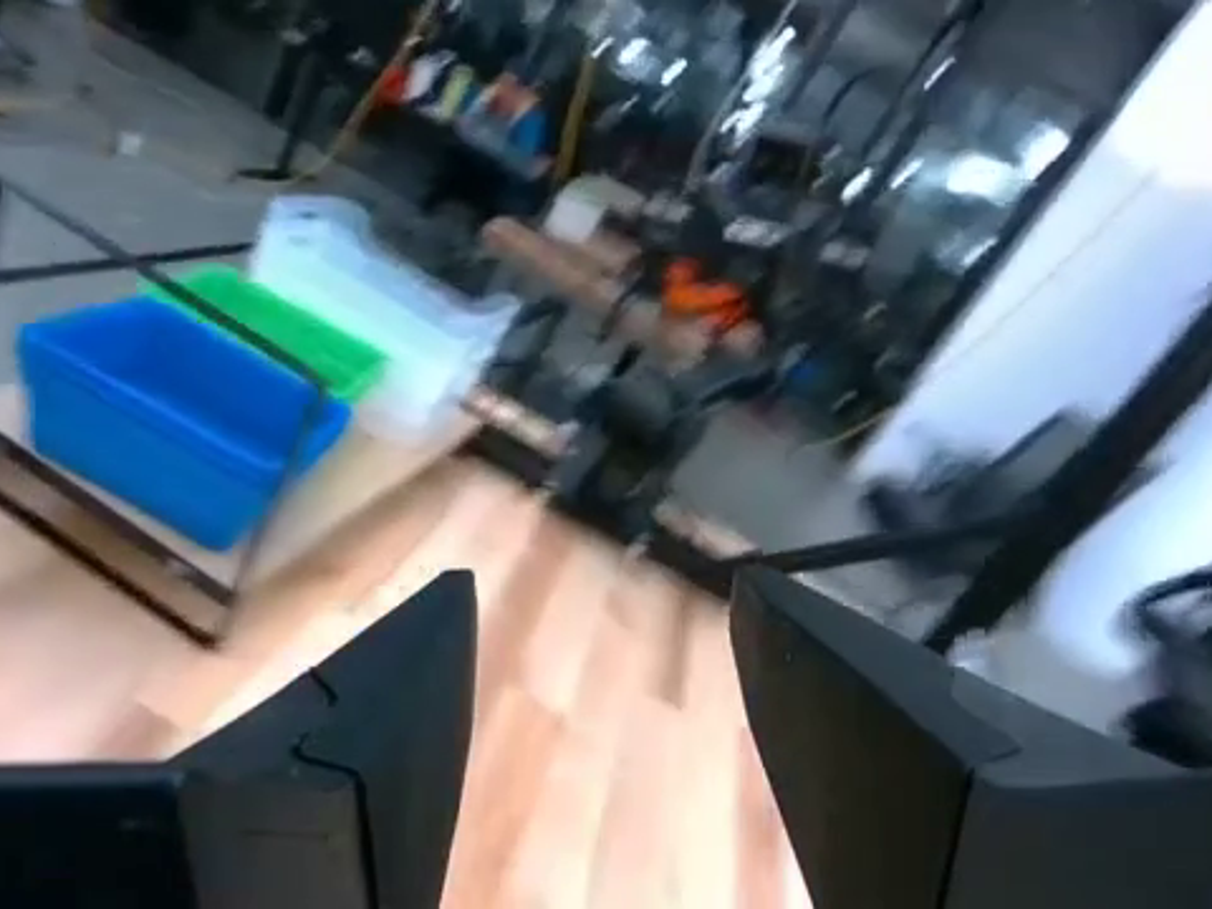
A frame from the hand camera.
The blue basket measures 0.152m across.
